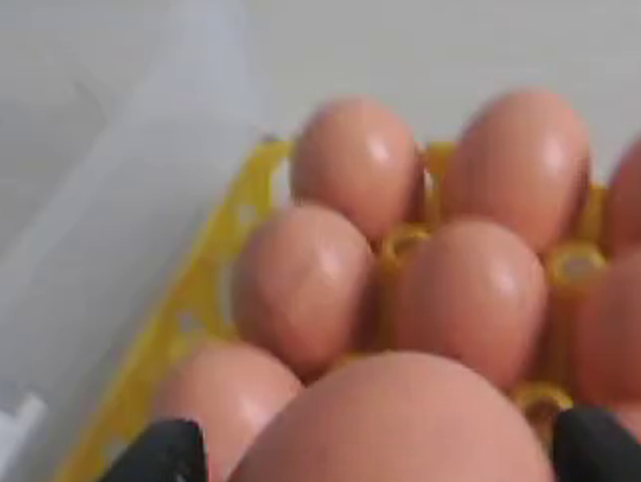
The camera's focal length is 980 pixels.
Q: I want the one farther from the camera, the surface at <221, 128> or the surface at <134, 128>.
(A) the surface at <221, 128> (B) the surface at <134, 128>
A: A
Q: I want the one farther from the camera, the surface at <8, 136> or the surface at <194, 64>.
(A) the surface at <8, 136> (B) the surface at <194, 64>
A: A
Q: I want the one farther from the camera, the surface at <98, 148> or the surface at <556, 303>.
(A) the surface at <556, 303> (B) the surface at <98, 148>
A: B
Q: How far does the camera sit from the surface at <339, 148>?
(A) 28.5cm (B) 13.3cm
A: A
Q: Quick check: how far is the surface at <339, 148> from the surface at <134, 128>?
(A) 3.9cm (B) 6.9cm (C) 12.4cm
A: B
